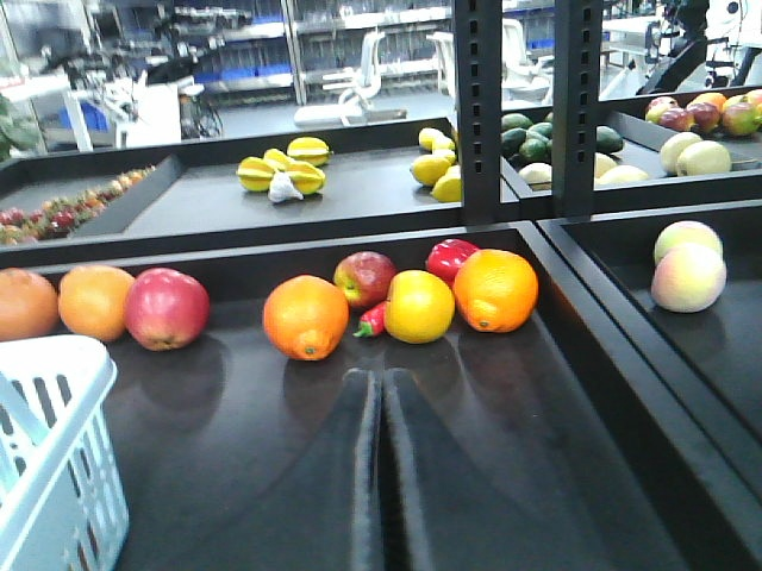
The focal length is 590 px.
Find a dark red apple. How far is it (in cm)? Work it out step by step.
Pixel: (168, 302)
Endpoints: (167, 268), (167, 349)
Apparent span = 349 − 268 = 81 px
Actual span ≈ 9.3 cm
Distance = focal length × actual span / apparent span = 590 × 9.3 / 81 = 67.7 cm
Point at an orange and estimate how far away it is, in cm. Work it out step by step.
Pixel: (305, 314)
Endpoints: (266, 298), (342, 336)
Apparent span = √((342 − 266)² + (336 − 298)²) = 85 px
Actual span ≈ 9.1 cm
Distance = focal length × actual span / apparent span = 590 × 9.1 / 85 = 63.2 cm
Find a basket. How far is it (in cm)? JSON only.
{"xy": [62, 496], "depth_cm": 34.0}
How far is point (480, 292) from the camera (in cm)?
63.2
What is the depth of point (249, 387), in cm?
61.8
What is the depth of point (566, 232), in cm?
75.0
